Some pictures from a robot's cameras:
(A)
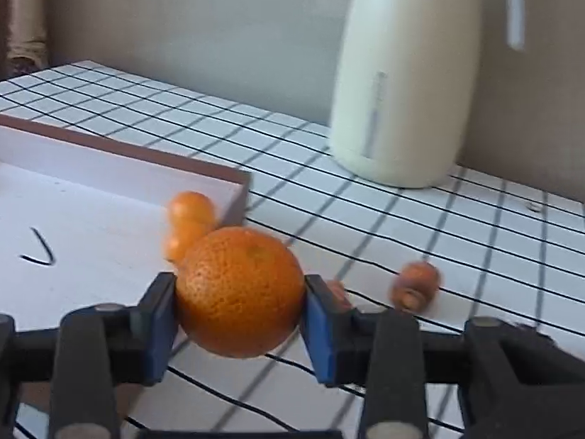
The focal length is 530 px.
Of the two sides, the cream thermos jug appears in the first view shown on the right.
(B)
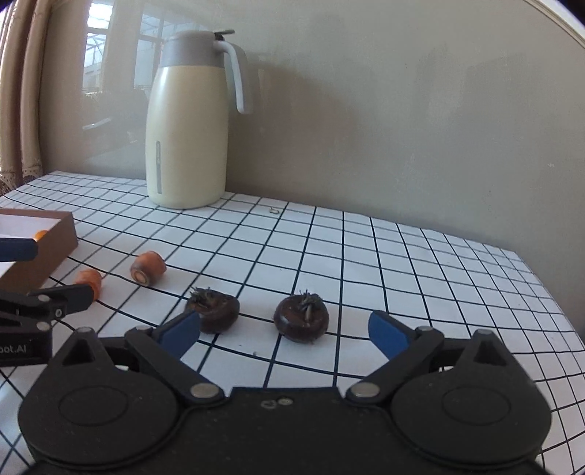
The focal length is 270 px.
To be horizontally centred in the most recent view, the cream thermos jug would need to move right.
